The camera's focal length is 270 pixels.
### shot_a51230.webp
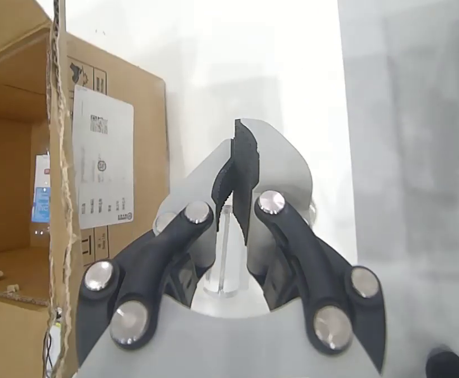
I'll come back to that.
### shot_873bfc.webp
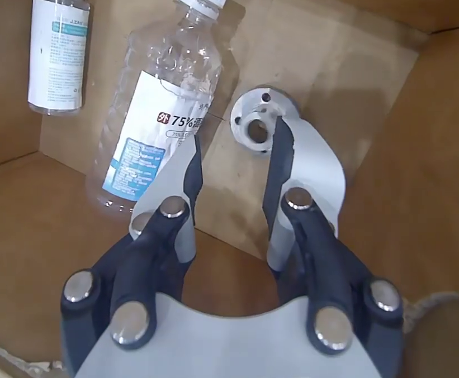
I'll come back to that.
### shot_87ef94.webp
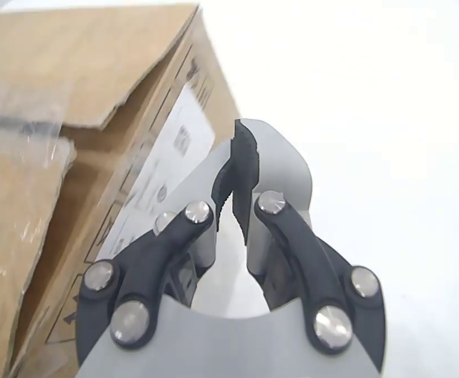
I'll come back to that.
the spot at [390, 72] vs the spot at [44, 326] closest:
the spot at [44, 326]
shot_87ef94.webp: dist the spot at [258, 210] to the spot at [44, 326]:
11.6 centimeters
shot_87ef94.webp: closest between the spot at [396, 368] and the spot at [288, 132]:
the spot at [396, 368]
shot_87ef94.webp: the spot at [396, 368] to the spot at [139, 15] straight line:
33.2 centimeters
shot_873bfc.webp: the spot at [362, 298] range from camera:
7.2 centimeters
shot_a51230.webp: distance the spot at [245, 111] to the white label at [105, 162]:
16.1 centimeters
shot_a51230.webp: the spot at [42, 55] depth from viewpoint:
25.4 centimeters
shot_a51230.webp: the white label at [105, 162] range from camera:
26.6 centimeters
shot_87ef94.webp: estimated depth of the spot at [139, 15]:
17.6 centimeters
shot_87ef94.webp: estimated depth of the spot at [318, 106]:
29.9 centimeters
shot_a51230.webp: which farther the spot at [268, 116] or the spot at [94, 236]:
the spot at [268, 116]
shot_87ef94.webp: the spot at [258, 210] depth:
8.8 centimeters
